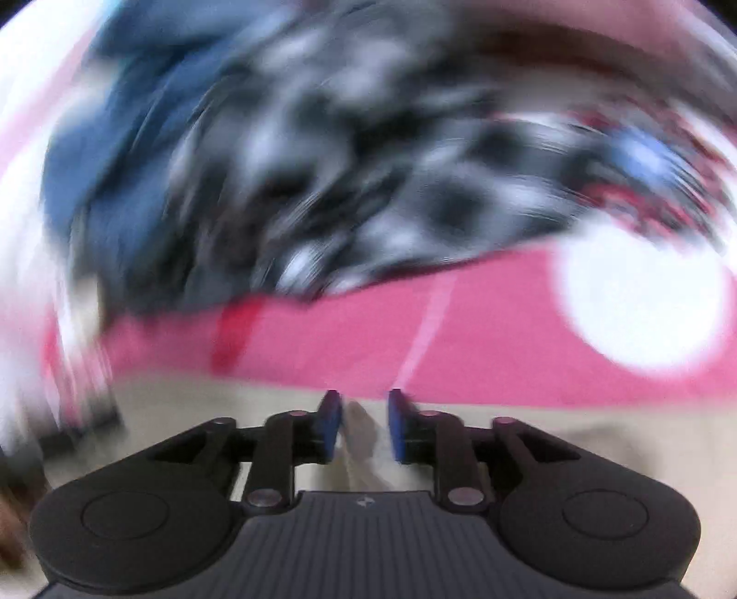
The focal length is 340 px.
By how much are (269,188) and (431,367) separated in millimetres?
130

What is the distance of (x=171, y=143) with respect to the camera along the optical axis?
236 mm

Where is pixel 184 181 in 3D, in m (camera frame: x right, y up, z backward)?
(-0.112, 0.084, -0.185)

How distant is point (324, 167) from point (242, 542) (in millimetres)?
177

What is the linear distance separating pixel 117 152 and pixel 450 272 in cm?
29.6

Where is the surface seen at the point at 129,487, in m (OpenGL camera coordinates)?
(-0.047, -0.034, -0.051)

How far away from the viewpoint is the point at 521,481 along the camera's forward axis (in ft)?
0.193

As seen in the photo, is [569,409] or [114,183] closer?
[569,409]

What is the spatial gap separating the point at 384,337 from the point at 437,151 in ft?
0.367

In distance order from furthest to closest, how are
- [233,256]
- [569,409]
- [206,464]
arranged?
[233,256]
[569,409]
[206,464]

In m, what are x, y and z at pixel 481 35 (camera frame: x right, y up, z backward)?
(0.085, 0.202, -0.176)

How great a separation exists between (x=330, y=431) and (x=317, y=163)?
141 mm

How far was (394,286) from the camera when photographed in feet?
0.623

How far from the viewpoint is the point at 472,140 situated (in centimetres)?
18.1

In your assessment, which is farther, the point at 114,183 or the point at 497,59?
the point at 114,183

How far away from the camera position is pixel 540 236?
0.511ft

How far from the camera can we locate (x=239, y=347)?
22.9 cm

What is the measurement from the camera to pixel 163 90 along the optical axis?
0.215 m

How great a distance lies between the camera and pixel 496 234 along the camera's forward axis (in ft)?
0.537

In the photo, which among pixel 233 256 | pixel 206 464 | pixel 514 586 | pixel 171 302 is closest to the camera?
pixel 514 586

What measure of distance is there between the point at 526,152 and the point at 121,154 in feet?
1.057

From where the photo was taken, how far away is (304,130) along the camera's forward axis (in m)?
0.170

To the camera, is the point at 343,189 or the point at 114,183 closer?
the point at 343,189
